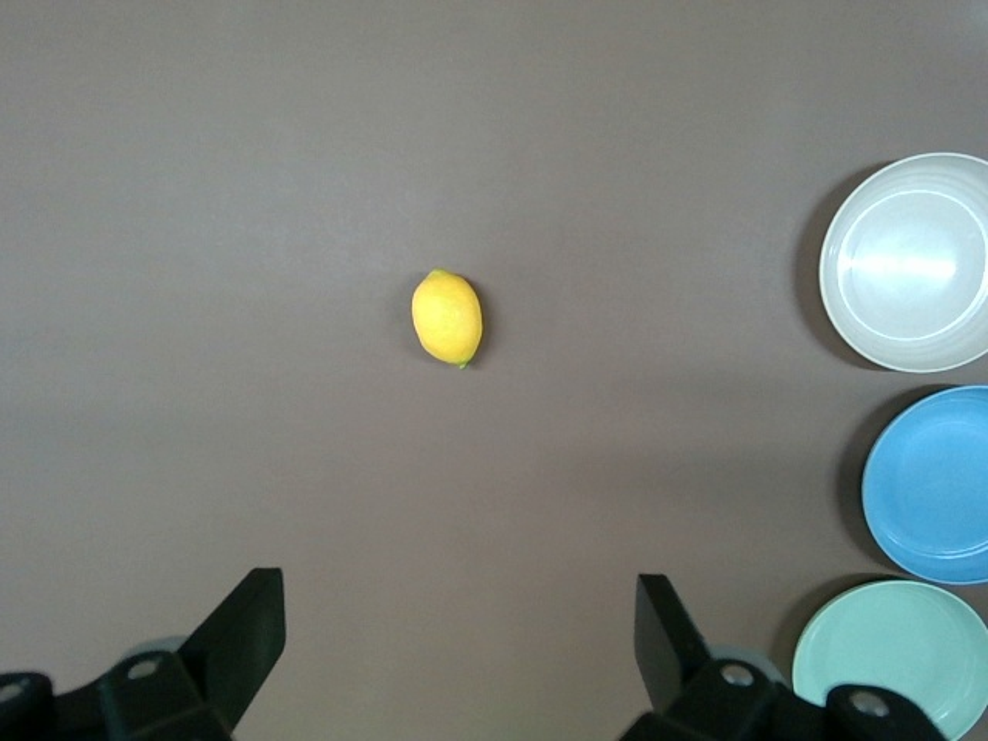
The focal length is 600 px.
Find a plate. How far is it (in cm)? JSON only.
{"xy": [923, 482], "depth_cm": 58.5}
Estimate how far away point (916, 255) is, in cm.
55.7
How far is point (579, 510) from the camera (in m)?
0.611
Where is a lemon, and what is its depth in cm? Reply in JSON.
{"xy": [448, 323], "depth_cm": 54.0}
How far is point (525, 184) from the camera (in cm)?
56.9
